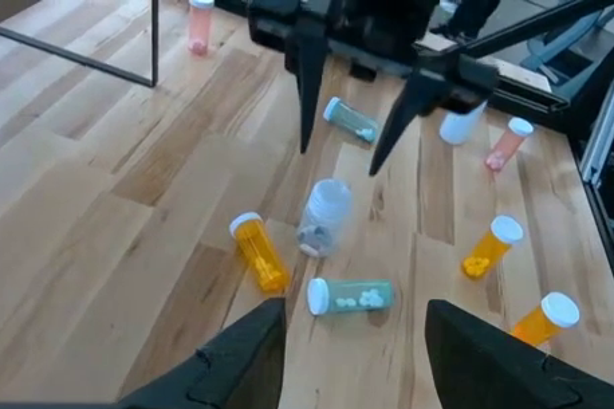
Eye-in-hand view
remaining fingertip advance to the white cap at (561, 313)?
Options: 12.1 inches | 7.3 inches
7.3 inches
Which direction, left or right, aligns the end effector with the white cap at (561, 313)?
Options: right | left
right
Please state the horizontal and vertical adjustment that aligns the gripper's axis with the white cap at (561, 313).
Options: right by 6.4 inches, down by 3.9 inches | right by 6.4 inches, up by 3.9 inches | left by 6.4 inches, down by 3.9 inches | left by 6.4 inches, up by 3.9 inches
right by 6.4 inches, down by 3.9 inches
